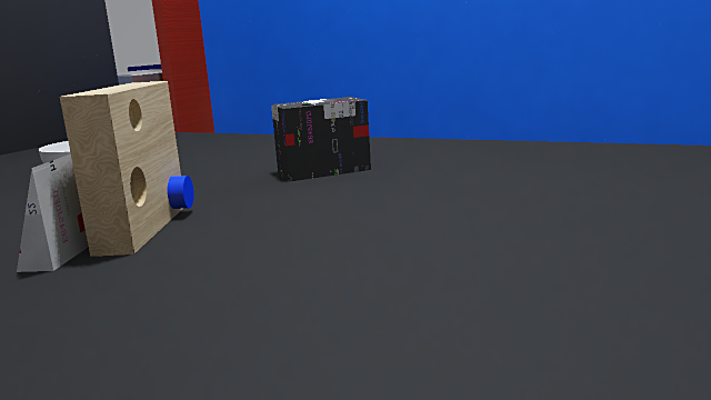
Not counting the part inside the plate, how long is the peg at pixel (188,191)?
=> 14 millimetres
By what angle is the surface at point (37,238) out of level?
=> 90°
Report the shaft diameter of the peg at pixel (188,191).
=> 29 millimetres
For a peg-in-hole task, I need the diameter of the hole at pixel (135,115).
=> 25 millimetres
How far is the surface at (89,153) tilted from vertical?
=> 0°
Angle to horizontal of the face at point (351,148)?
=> 90°
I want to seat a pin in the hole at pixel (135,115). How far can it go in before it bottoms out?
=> 8 millimetres
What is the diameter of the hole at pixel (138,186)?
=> 31 millimetres
